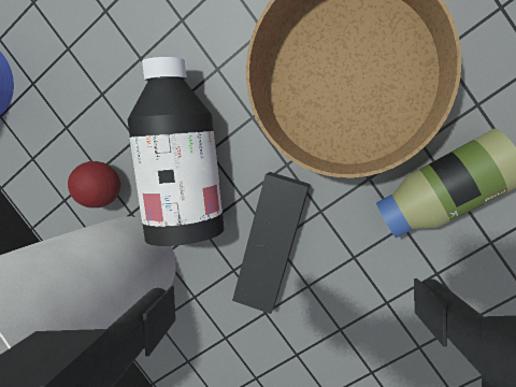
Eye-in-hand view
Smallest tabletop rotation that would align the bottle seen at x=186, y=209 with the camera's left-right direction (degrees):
85
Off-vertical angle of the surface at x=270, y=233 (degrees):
90
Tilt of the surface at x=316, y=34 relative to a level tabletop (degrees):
0
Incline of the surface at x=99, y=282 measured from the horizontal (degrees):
88
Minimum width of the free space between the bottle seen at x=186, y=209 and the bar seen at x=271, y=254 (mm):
21
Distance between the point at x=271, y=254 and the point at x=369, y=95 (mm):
146
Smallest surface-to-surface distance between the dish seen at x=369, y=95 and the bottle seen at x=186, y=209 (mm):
37
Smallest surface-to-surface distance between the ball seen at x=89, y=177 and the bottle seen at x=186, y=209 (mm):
31
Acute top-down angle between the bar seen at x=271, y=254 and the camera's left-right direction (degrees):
75
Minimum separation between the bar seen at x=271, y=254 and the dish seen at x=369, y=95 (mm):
19
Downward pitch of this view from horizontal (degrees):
72
